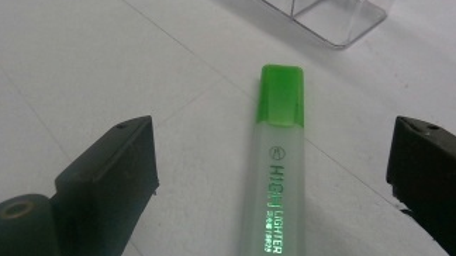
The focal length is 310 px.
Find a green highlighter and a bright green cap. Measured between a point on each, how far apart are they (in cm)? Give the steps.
Green highlighter: pixel (272, 241), depth ≈ 11.9 cm
Bright green cap: pixel (280, 87), depth ≈ 16.2 cm
Offset across the image ≈ 6.4 cm
Depth offset = 16.2 - 11.9 = 4.3 cm
Total distance = √(offset across the image² + depth offset²) = √(6.4² + 4.3²) = 7.7 cm
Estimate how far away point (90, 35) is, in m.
0.21
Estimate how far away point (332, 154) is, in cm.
15.6
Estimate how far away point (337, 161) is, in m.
0.15
